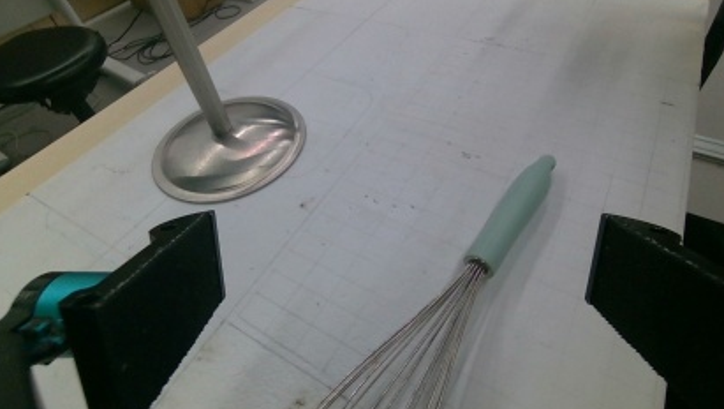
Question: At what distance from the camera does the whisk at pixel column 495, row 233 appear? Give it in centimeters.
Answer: Approximately 25.3 centimeters.

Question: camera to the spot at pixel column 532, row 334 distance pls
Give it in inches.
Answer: Approximately 9.1 inches.

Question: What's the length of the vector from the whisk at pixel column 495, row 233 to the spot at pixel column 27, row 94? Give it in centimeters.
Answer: Approximately 116.4 centimeters.

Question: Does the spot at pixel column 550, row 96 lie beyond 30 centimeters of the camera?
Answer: Yes.

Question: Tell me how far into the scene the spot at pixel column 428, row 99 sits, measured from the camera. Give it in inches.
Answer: Approximately 15.3 inches.

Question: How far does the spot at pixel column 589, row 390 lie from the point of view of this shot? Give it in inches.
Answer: Approximately 8.2 inches.

